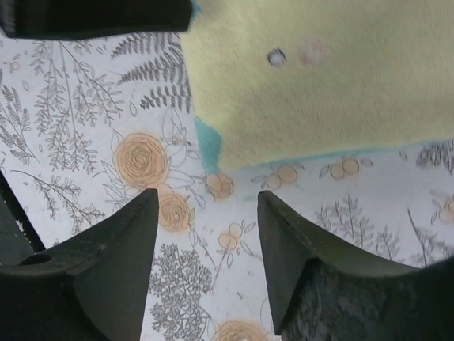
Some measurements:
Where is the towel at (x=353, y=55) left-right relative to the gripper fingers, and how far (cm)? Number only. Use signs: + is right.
7.7
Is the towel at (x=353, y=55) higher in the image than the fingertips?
yes
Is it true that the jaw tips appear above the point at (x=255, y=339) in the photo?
yes
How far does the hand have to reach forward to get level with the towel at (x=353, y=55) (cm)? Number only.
7.4
